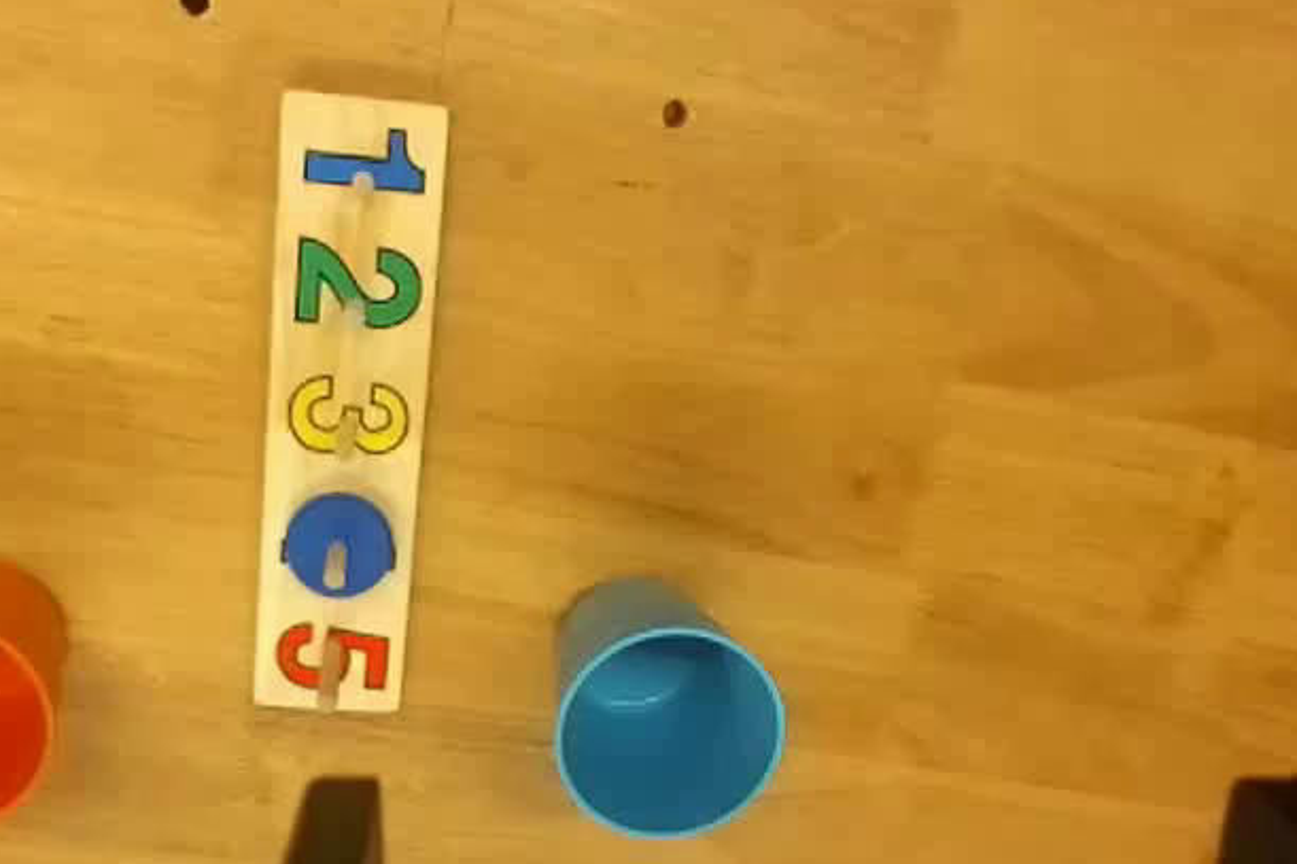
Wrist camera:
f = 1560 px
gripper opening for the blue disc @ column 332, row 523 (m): 0.04
